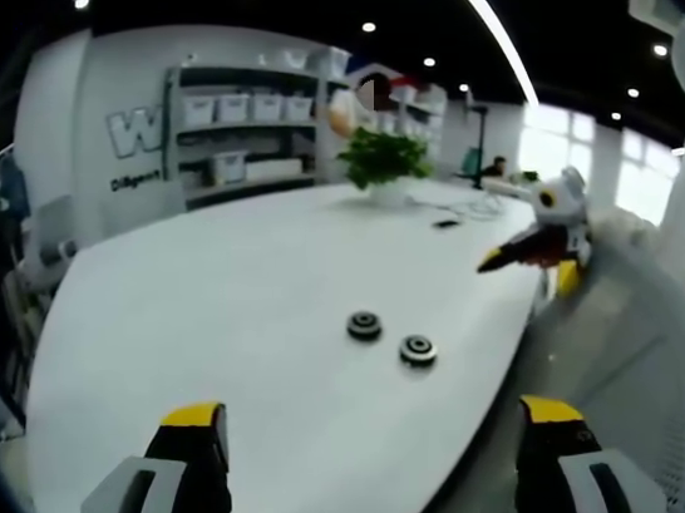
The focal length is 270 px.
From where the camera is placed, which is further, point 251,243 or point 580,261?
point 251,243

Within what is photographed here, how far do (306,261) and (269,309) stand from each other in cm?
17.0

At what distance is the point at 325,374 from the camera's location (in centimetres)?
26.0

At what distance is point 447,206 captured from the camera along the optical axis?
3.579 feet

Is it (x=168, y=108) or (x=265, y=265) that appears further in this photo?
(x=168, y=108)

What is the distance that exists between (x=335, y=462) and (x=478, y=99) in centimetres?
597.0

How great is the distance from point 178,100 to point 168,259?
178.5 cm

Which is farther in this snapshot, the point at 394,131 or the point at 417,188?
the point at 394,131

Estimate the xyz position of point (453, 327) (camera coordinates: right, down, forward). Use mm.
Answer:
(150, 96, 330)

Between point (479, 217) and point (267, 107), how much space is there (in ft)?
6.611

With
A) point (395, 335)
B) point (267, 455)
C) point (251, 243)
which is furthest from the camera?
point (251, 243)

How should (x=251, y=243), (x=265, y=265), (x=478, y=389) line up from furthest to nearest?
(x=251, y=243)
(x=265, y=265)
(x=478, y=389)

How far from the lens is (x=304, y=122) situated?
2.301 metres

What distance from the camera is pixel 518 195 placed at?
265.4cm

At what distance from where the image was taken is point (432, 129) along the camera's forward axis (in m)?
4.142

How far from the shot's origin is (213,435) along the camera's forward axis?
0.227 ft

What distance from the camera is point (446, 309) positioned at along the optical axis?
373mm

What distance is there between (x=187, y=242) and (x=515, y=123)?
551.7 cm

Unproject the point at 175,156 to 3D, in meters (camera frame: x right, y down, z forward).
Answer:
(-1.360, -0.832, 1.741)

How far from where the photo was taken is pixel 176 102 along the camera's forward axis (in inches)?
59.55

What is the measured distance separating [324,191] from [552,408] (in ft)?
4.425

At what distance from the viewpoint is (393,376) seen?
0.256 metres

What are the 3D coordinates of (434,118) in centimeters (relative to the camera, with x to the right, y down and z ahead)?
(156.0, -248.4, 407.6)
